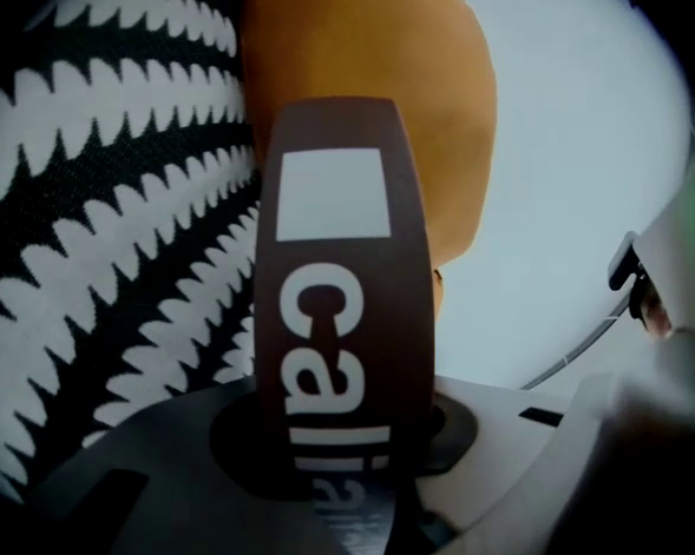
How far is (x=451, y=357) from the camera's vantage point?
3.459ft

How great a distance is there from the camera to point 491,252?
0.552 metres

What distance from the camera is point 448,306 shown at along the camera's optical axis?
29.07 inches

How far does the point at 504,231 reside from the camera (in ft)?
1.624

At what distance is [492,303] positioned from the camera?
0.717 m

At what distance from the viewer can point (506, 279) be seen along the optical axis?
625mm

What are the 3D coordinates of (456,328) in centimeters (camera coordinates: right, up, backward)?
(56.9, -26.7, -84.0)

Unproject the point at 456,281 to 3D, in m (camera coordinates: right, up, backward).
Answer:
(0.428, -0.015, -0.645)

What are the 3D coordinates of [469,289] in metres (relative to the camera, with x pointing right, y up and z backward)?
(0.507, -0.050, -0.666)

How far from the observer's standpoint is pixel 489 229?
50.4 centimetres

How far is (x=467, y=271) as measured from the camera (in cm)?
61.4

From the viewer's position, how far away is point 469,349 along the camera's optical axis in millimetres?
991

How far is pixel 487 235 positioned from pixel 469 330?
0.581m
